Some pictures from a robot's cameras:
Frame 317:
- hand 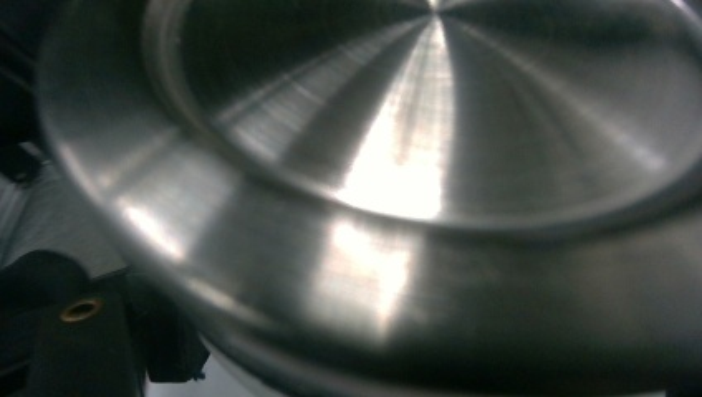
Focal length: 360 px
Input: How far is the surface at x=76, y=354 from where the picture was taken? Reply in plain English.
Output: It's 5.4 centimetres away.
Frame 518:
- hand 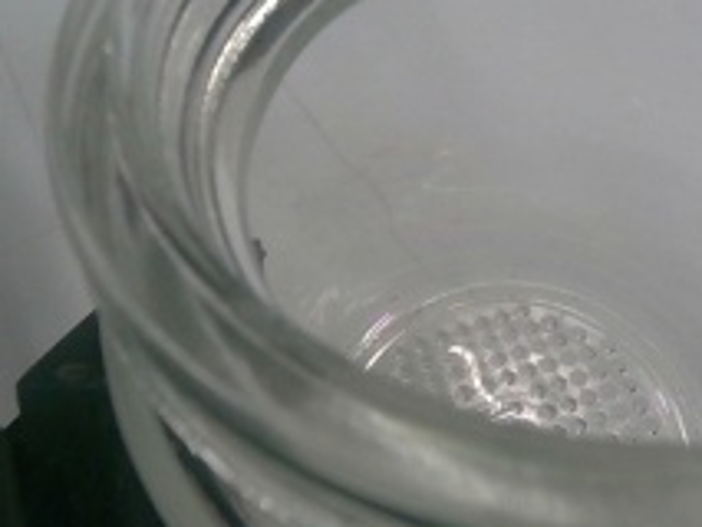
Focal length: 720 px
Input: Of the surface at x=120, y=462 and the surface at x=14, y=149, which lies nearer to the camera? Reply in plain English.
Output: Going with the surface at x=120, y=462.
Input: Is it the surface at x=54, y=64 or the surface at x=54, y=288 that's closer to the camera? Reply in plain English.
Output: The closer one is the surface at x=54, y=288.
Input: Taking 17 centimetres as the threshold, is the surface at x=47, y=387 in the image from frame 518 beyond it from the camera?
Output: no
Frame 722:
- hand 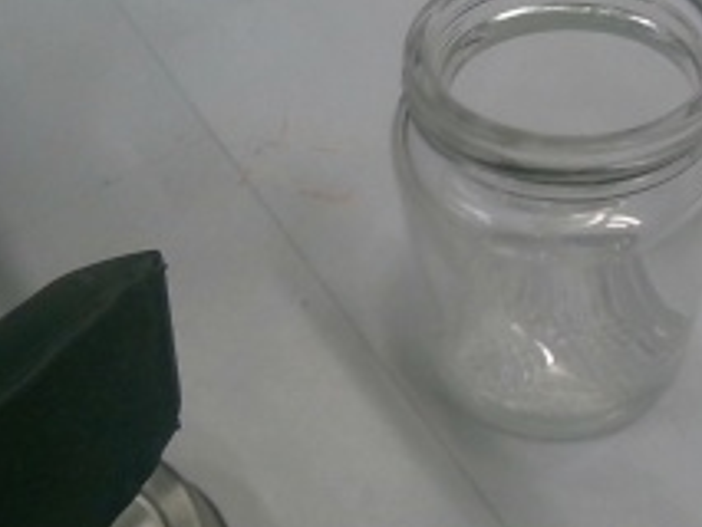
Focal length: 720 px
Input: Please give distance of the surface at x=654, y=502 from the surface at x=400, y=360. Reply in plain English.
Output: The distance is about 7.8 centimetres.
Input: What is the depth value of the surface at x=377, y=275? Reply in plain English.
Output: 23.0 centimetres from the camera.
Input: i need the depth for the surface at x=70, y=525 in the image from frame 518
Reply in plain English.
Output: It's roughly 7.4 centimetres from the lens.
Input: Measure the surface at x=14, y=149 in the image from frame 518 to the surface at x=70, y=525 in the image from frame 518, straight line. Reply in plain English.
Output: Just about 24.9 centimetres.
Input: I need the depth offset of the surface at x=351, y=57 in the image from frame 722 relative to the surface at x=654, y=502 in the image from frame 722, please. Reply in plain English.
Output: 13.1 centimetres behind.
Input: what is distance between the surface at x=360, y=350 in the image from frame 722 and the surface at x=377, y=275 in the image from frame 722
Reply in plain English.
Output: Close to 2.7 centimetres.
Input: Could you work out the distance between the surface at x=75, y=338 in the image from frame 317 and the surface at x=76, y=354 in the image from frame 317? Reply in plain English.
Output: Around 0.4 centimetres.
